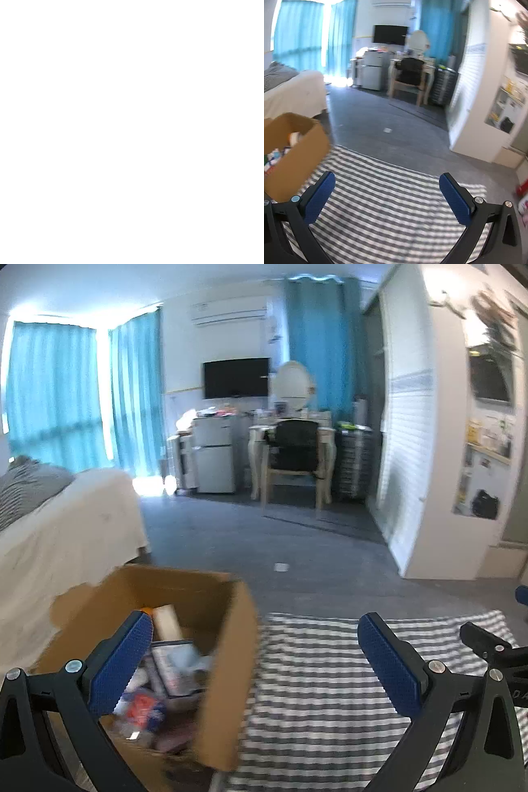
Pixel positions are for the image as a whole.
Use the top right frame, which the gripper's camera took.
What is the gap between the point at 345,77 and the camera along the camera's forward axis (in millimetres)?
2848

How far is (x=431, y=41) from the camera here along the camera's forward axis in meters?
1.86

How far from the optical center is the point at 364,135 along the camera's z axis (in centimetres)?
128.4

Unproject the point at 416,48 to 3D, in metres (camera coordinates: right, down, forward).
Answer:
(0.422, -1.589, 1.987)

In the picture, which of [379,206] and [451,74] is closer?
[379,206]

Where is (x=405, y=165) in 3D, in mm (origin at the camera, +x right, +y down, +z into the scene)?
(86, 284, 1044)

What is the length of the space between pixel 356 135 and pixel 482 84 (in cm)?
129.7

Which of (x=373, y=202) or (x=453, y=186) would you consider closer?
(x=453, y=186)

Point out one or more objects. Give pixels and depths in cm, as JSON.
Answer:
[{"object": "striped cloth", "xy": [387, 203], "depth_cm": 28.5}, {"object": "box", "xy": [292, 162], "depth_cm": 24.0}]

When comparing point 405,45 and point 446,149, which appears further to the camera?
point 405,45

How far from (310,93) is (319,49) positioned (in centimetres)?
235.6

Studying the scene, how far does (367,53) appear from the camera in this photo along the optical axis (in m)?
2.01

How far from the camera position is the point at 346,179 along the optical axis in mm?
321

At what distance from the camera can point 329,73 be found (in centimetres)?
290.0

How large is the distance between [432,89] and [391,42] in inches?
49.64

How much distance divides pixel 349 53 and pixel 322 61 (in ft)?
2.95

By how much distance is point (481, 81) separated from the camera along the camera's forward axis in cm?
80.9

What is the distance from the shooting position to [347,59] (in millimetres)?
2574
